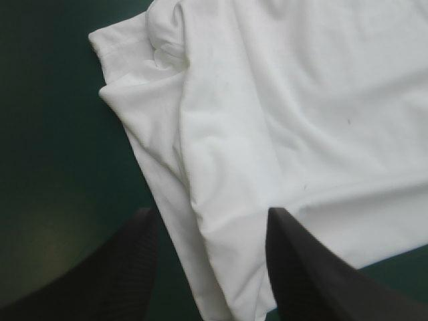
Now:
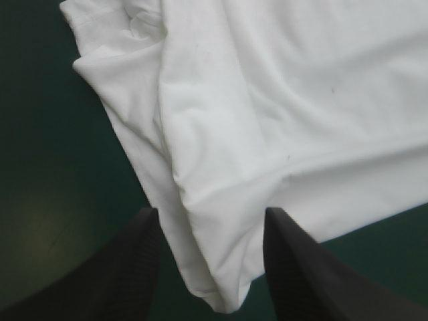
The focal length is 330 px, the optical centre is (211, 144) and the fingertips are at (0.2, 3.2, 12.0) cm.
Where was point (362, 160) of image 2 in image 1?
[379, 193]
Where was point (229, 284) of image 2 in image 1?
[245, 316]
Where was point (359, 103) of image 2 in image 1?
[375, 135]
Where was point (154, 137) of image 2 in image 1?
[173, 163]
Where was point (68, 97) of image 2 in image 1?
[92, 122]
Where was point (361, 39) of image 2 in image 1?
[377, 73]
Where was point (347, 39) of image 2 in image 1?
[363, 72]
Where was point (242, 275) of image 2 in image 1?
[258, 307]
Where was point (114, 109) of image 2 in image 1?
[135, 135]
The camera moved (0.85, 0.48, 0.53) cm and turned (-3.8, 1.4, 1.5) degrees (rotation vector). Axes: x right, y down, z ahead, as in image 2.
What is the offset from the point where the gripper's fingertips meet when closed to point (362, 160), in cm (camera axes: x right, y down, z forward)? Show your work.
Same point in image 1: (379, 193)
Lens distortion: small
Without the rotation = (379, 193) rotated by (3.8, -1.4, -1.5) degrees = (369, 166)
Disparity in x = 369 - 362 = 7 px, too small to triangulate
Depth by eye ≈ 30.2 cm
Right of the camera = (x - centre x) · depth / focal length = (362 - 211) · 30.2 / 330 = 13.8 cm
Down from the camera = (y - centre y) · depth / focal length = (160 - 144) · 30.2 / 330 = 1.5 cm
From the fingertips = (right, down, depth) - fingertips = (13.8, 1.5, 30.2) - (0.2, 3.2, 12.0) = (13.6, -1.7, 18.2) cm
Would closing now pinch that exact spot? no
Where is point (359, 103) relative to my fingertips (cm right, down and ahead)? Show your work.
Same point in image 1: (375, 135)
Lens distortion: small
Without the rotation = (375, 135) rotated by (3.8, -1.4, -1.5) degrees = (365, 109)
Disparity in x = 365 - 359 = 6 px, too small to triangulate
Depth by eye ≈ 30.4 cm
Right of the camera ≈ 13.5 cm
Down from the camera ≈ -3.7 cm
From the fingertips = (right, down, depth) - fingertips = (13.5, -3.7, 30.4) - (0.2, 3.2, 12.0) = (13.3, -6.9, 18.4) cm
Would closing now pinch that exact spot? no
